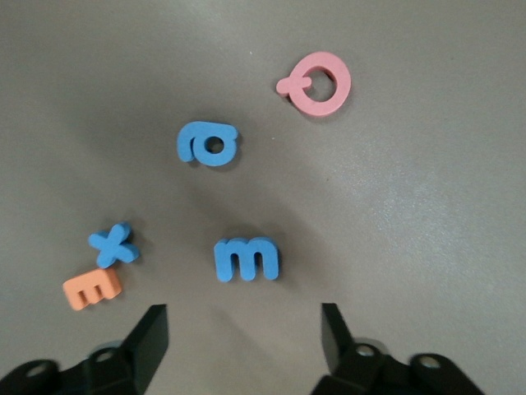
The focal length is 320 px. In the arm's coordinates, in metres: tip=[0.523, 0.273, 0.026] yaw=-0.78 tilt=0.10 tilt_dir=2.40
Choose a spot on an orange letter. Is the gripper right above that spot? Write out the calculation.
Orange letter: at (93, 290)
Where the gripper would land: (251, 291)
Gap right in the image ~ -0.098 m
Gap up in the image ~ -0.001 m
Image right, in the arm's axes = (cos(yaw), sin(yaw)) = (cos(-0.78), sin(-0.78)) = (0.711, -0.703)
Image up, in the arm's axes = (-sin(yaw), cos(yaw)) = (0.703, 0.711)
Move = gap right * image right + gap up * image up = -0.098 * (0.711, -0.703) + (-0.001) * (0.703, 0.711) = (-0.070, 0.068) m
New position = tip + move = (0.523, 0.273) + (-0.070, 0.068) = (0.453, 0.341) m
Distance to move = sqrt((-0.070)**2 + 0.068**2) = 0.098 m
Lined up (within 0.02 m)? 0.098 >= 0.02, so no
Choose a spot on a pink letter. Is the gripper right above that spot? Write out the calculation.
Pink letter: at (316, 83)
Where the gripper would land: (251, 291)
Gap right in the image ~ 0.037 m
Gap up in the image ~ 0.120 m
Image right, in the arm's axes = (cos(yaw), sin(yaw)) = (cos(-0.78), sin(-0.78)) = (0.711, -0.703)
Image up, in the arm's axes = (-sin(yaw), cos(yaw)) = (0.703, 0.711)
Move = gap right * image right + gap up * image up = 0.037 * (0.711, -0.703) + 0.120 * (0.703, 0.711) = (0.111, 0.059) m
New position = tip + move = (0.523, 0.273) + (0.111, 0.059) = (0.634, 0.332) m
Distance to move = sqrt(0.111**2 + 0.059**2) = 0.126 m
Lined up (within 0.02 m)? 0.126 >= 0.02, so no
